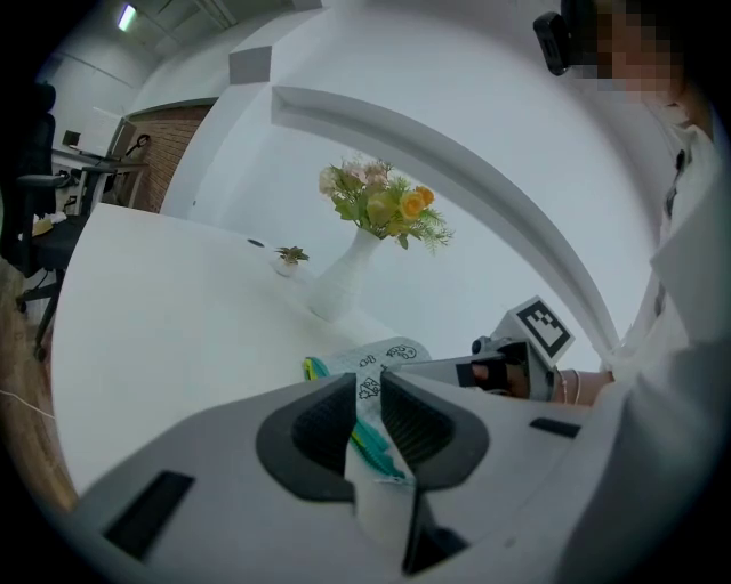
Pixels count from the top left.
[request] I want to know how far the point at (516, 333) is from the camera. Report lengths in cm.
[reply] 11.9 cm.
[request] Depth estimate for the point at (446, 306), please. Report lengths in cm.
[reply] 72.2 cm.
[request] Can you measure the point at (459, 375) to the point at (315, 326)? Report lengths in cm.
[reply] 25.6 cm.
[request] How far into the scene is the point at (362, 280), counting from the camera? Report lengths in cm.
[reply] 36.5 cm.
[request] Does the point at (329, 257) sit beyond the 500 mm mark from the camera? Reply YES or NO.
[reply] YES.
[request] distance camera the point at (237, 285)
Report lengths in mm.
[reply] 272 mm.
